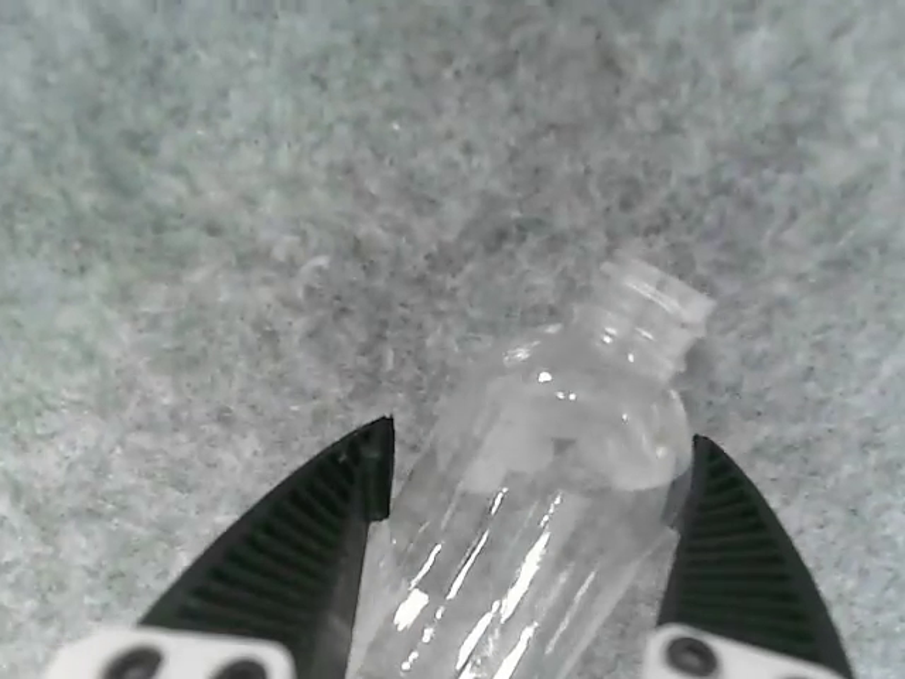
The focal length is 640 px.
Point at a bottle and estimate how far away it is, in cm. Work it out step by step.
Pixel: (535, 502)
Edges: (434, 434), (648, 553)
Span in the image = √((648 - 434)² + (553 - 434)²) = 245 px
Actual span ≈ 5.0 cm
Depth = focal length · actual span / span in the image = 640 · 5.0 / 245 = 13.1 cm
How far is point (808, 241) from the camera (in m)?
0.122
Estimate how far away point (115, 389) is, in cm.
13.5
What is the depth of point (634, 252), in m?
0.123
